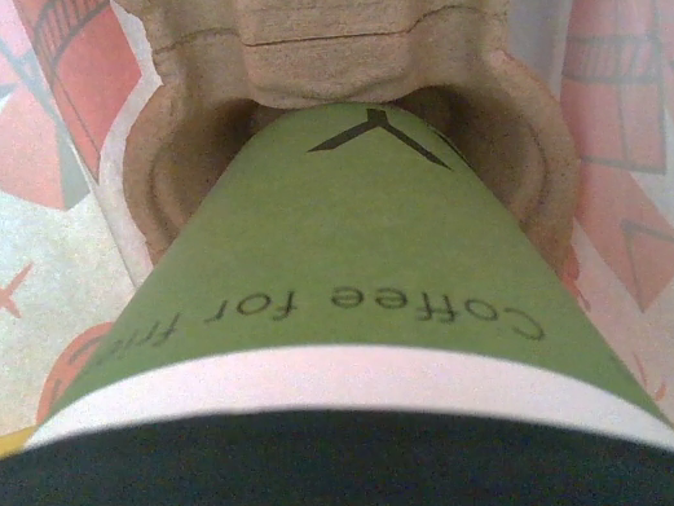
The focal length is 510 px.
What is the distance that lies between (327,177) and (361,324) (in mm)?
43

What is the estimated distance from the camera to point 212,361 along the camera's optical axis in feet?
0.20

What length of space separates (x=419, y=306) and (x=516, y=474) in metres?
0.02

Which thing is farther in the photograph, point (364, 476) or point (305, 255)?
point (305, 255)

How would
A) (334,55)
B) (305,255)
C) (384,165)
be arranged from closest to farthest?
(305,255) < (384,165) < (334,55)

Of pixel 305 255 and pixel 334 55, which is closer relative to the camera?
pixel 305 255

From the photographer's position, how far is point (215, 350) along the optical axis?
6.1cm

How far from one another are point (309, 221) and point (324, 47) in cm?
7.0

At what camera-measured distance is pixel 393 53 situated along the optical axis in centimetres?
13.6

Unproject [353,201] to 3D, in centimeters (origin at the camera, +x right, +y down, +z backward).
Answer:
(0.3, -0.9, -9.2)

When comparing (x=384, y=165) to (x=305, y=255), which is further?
(x=384, y=165)

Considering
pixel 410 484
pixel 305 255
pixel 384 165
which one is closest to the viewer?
pixel 410 484

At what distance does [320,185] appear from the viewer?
3.81 inches

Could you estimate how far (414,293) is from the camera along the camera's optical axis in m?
0.07

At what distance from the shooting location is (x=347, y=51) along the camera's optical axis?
13.5 cm

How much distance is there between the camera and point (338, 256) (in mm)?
77

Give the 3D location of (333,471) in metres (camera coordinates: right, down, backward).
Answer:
(0.000, 0.021, -0.049)

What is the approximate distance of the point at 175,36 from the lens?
0.440ft

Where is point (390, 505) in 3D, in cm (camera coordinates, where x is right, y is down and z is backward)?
(0.5, 2.3, -4.7)

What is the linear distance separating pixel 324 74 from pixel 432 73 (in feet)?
0.10

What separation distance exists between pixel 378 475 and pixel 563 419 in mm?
21

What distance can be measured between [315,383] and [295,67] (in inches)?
4.15

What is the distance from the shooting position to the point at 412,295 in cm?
6.9
